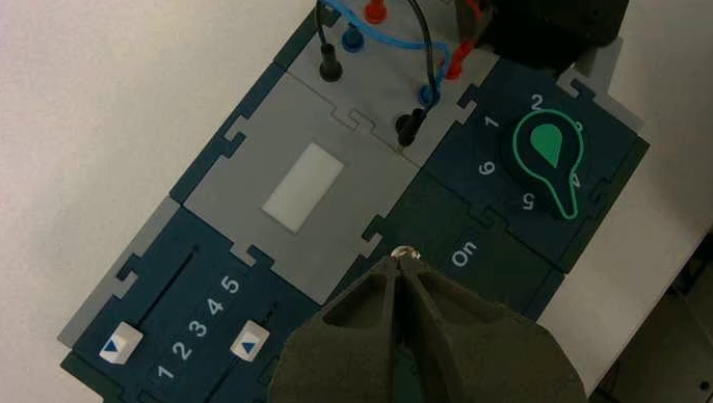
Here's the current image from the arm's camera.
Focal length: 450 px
Input: Estimate how far from the lens the spot at [242, 31] is. I need it in inches.
Output: 13.3 inches
Input: How far off is the spot at [271, 66] from the spot at [64, 363]? I need it in inches.
Output: 7.6 inches
Input: Distance between the spot at [24, 216] and the spot at [69, 85] please
I need it in inches.
Output: 3.9 inches
Input: Check if the spot at [64, 363] is closer to camera than the spot at [69, 85]. (yes/no)
Output: Yes
Input: Given the spot at [24, 216] and the spot at [271, 66], return the one farther from the camera.
Output: The spot at [24, 216]
Input: What's the distance to the spot at [469, 63] from the camera position? I need it in inches.
Output: 10.2 inches
Input: I'm wondering how far the spot at [469, 63] is from the spot at [599, 367]. I need it in inches.
Output: 9.8 inches
